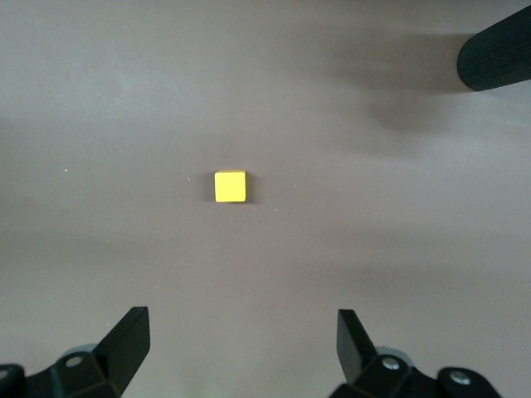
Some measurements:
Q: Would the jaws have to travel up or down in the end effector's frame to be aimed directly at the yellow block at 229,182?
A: up
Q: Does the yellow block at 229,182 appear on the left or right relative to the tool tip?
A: left
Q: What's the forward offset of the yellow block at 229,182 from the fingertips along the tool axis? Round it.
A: roughly 38 cm
